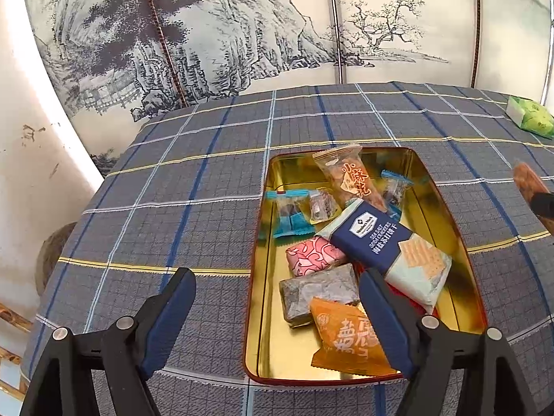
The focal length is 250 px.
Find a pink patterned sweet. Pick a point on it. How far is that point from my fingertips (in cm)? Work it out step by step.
Where the fingertips would meet: pixel (277, 270), depth ≈ 13.1 cm
Pink patterned sweet: pixel (316, 254), depth ≈ 21.2 cm
Ahead = object depth - fingertip depth = 21.2 - 13.1 = 8.1 cm
Right of the fingertips ≈ 3.3 cm
Down from the fingertips ≈ 0.7 cm
Distance = √(ahead² + right² + down²) = √(8.1² + 3.3² + 0.7²) = 8.8 cm
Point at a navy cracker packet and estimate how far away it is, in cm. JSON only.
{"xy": [363, 232], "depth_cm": 21.0}
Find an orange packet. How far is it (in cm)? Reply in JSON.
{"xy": [350, 349], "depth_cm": 13.9}
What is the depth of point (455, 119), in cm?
39.3
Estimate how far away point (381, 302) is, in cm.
8.4
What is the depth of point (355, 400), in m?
0.141
